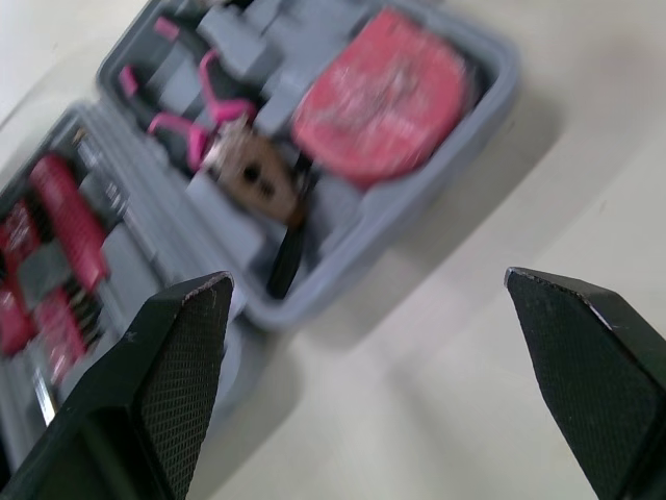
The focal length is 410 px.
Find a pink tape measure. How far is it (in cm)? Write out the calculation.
Position in the image: (389, 99)
Edge pixels: (329, 169), (441, 39)
Span in the image = sqrt((441 - 329)^2 + (169 - 39)^2) = 172 px
Real span ≈ 5.5 cm
Depth = focal length * real span / span in the image = 410 * 5.5 / 172 = 13.1 cm
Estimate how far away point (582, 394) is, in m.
0.071
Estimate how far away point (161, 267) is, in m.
0.168
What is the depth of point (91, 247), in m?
0.197
